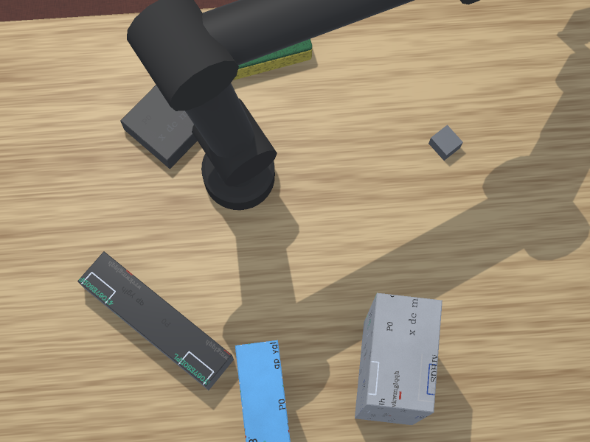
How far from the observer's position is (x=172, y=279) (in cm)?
104.6

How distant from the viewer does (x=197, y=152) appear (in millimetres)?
1085

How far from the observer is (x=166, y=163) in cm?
106.5

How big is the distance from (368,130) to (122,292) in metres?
0.321

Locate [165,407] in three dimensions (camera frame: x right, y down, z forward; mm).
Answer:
(-132, 190, 1010)

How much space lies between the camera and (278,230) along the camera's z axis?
106.2 cm

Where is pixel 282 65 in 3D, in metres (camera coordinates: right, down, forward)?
(-0.014, -0.174, 1.105)

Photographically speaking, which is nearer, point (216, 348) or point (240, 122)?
point (240, 122)

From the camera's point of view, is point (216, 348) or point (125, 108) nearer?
point (216, 348)

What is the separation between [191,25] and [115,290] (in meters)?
0.373

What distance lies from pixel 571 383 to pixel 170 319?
1.363ft

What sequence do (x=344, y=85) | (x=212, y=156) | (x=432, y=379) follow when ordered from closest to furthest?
(x=432, y=379)
(x=212, y=156)
(x=344, y=85)

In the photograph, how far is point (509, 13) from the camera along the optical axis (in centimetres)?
113.3

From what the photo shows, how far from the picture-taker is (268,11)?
2.405 feet

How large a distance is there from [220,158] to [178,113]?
5.47 inches

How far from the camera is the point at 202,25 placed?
0.722m

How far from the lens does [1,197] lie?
106.9 cm
